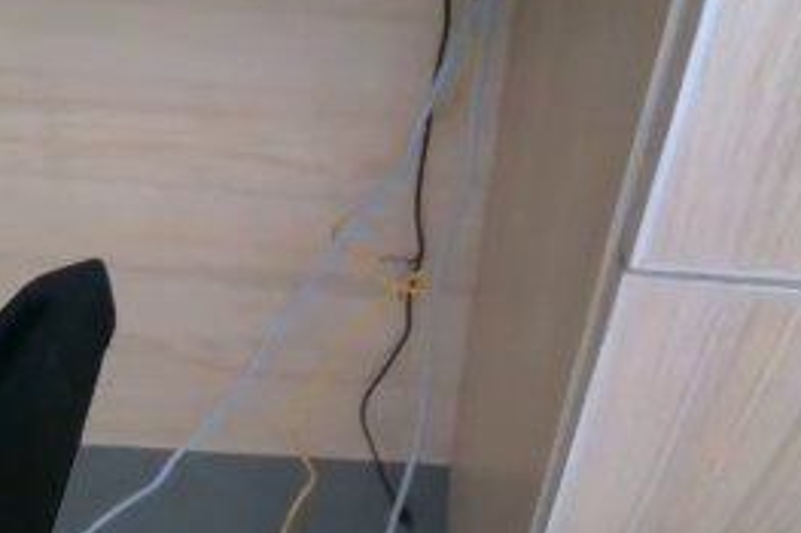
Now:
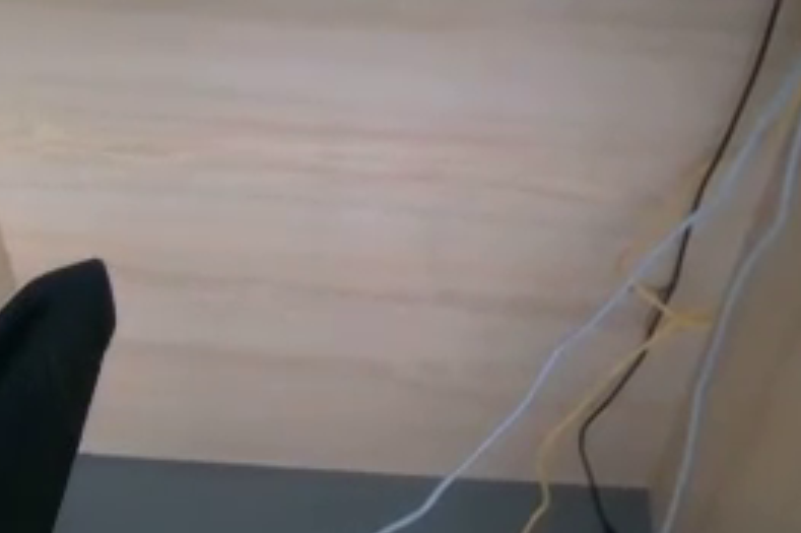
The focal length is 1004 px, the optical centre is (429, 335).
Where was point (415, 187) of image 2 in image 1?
[138, 156]
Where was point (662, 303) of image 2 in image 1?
[412, 273]
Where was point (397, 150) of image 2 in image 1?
[110, 118]
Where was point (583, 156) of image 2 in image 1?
[295, 122]
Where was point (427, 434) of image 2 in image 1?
[216, 409]
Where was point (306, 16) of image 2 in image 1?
out of view
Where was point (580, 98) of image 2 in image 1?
[277, 63]
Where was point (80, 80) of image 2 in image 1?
out of view
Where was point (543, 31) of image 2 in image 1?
out of view
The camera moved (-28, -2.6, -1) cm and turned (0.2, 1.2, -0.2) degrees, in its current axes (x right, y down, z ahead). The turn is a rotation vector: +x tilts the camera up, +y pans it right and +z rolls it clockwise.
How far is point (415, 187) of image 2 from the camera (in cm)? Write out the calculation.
Match in image 1: (138, 156)
Lens distortion: small
With the camera's turn undone = (138, 156) rotated by (-0.2, -1.2, 0.2) degrees = (116, 157)
Disparity in x = 116 - 415 = -299 px
Pixels from centre = 116 - 429 = -313 px
Depth = (focal length * move right - pixels from centre * move ahead) / disparity = (1004 * (-28) - (-313) * (-1)) / (-299) = (-28112 - 313) / (-299) = -28425 / (-299) = 95.1 cm
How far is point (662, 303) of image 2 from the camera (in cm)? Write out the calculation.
Match in image 1: (412, 273)
Lens distortion: small
With the camera's turn undone = (412, 273) rotated by (-0.2, -1.2, 0.2) degrees = (391, 276)
Disparity in x = 391 - 662 = -271 px
Pixels from centre = 391 - 429 = -38 px
Depth = (focal length * move right - pixels from centre * move ahead) / disparity = (1004 * (-28) - (-38) * (-1)) / (-271) = (-28112 - 38) / (-271) = -28150 / (-271) = 103.9 cm
